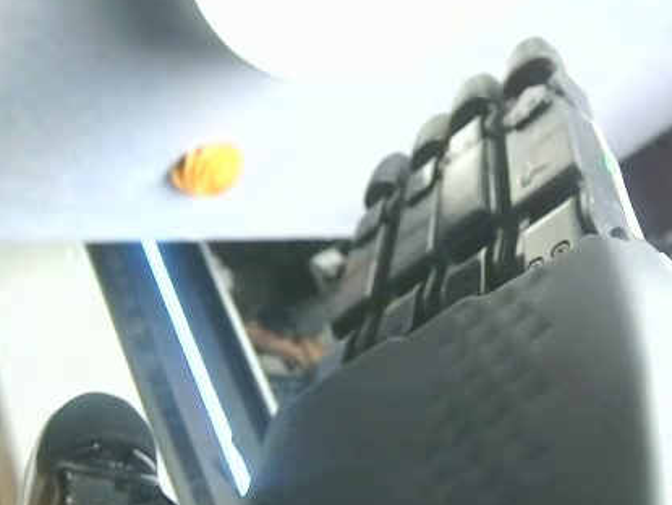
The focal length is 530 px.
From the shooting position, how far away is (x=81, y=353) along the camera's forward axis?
56.5 cm

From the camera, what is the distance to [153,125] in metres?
0.280

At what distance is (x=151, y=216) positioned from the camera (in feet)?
1.163

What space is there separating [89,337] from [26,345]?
0.056 meters

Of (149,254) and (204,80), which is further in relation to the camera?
(149,254)

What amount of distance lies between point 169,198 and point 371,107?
0.145 metres

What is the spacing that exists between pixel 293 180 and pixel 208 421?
1.000 feet

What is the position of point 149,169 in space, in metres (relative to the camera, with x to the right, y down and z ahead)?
(-0.104, -0.047, 0.311)

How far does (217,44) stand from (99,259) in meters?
0.431

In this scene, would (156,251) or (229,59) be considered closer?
(229,59)

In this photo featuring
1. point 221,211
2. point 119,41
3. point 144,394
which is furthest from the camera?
point 144,394

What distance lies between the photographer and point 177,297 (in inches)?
25.30

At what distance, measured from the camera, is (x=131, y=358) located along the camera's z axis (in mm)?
576

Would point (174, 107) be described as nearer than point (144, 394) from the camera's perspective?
Yes

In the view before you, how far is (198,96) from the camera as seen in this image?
10.90 inches

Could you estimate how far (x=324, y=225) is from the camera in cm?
51.3

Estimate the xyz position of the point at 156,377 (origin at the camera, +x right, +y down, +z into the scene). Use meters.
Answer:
(-0.186, 0.131, 0.575)

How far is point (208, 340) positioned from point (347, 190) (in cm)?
28.1

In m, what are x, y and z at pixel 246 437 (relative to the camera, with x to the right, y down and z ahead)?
(-0.096, 0.203, 0.594)

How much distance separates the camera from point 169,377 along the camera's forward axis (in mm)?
580

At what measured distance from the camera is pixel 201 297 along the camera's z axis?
0.661 meters

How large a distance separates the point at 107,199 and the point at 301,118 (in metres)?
0.123

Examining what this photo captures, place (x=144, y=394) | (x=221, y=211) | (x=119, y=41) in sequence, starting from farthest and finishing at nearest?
(x=144, y=394), (x=221, y=211), (x=119, y=41)
